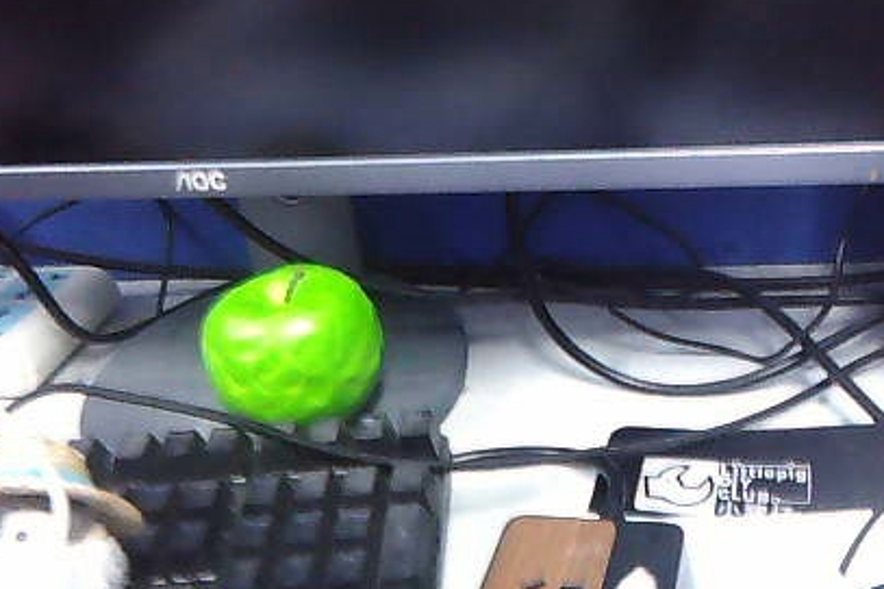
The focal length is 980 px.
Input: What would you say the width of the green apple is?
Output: 0.080 metres
